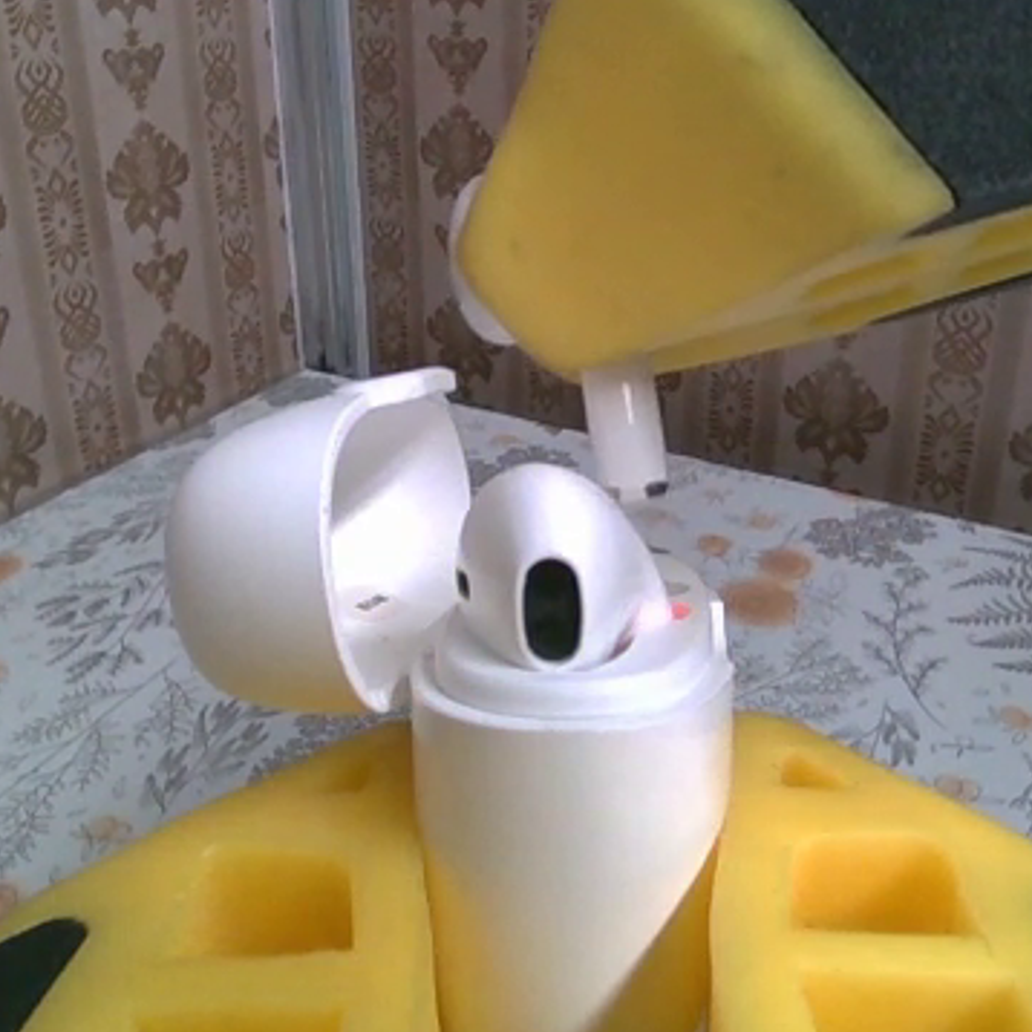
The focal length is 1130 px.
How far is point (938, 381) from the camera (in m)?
0.680
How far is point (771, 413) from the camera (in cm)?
74.3
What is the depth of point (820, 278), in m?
0.079
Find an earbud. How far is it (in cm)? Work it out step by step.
Pixel: (554, 572)
Opposite edges: (485, 488), (608, 655)
Size in the image = √((608 − 485)² + (655 − 488)²) = 207 px
Physical size ≈ 1.2 cm
Distance = focal length × physical size ÷ size in the image = 1130 × 1.2 ÷ 207 = 6.6 cm
